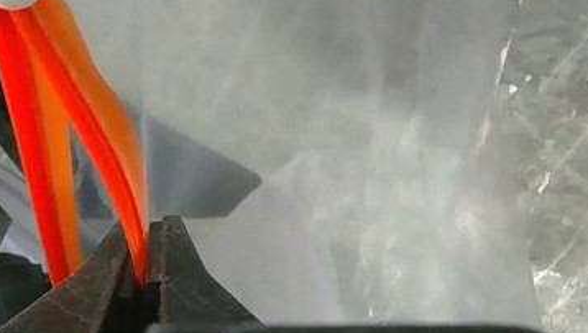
Input: Pixel (554, 13) or pixel (385, 228), which one's closer?
Output: pixel (554, 13)
Input: From pixel (554, 13), how far is pixel (560, 114) in cm?
Output: 4.7
Input: Would you say pixel (539, 4) or pixel (365, 266) is farther from the camera?
Output: pixel (365, 266)
Input: Range to pixel (560, 114) in cm?
Output: 35.3
Input: Tell me: pixel (117, 274) or pixel (560, 105), which is nearer the camera?
Output: pixel (117, 274)
